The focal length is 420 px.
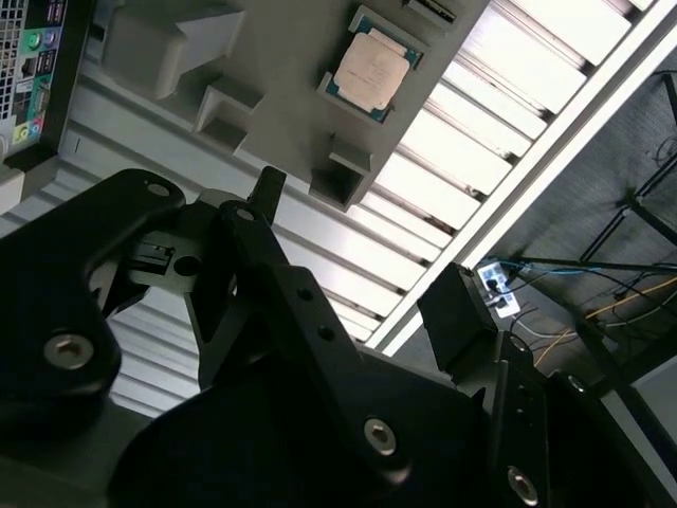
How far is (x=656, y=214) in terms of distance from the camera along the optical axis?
1245 mm

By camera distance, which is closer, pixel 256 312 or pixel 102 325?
pixel 102 325

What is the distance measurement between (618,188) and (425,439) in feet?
4.645

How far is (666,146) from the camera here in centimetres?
114.4

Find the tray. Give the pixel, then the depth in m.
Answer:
(276,64), 0.303 m

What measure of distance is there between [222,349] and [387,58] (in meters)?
0.251

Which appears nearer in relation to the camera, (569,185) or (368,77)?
(368,77)

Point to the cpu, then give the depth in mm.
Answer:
(367,69), 288 mm

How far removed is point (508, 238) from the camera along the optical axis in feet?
4.291

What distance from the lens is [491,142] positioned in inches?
13.18

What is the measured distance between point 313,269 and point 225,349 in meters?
0.309

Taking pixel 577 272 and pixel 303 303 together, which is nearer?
pixel 303 303

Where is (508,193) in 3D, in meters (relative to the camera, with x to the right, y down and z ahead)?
(0.146, -0.050, 0.355)

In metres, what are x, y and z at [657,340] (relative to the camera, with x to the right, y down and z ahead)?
(1.163, 0.321, 1.502)

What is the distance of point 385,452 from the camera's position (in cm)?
6.0

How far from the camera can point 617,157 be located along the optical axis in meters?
1.165

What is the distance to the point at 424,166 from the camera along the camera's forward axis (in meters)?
0.347

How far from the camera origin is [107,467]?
5.4 centimetres

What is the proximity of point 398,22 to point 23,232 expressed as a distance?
28.0 centimetres
